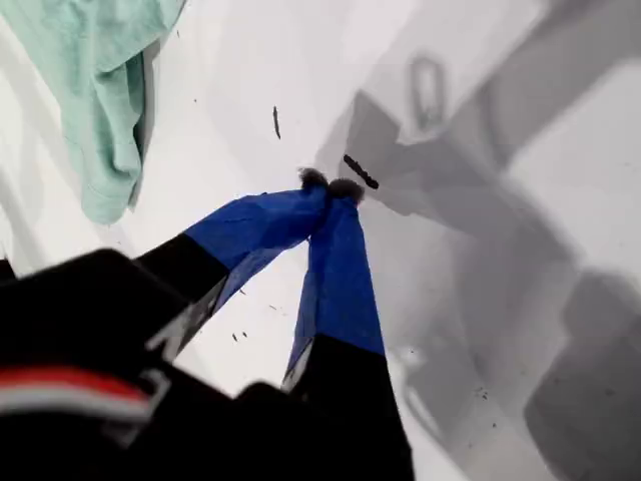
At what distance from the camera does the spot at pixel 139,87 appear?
Somewhere near 22.3 cm.
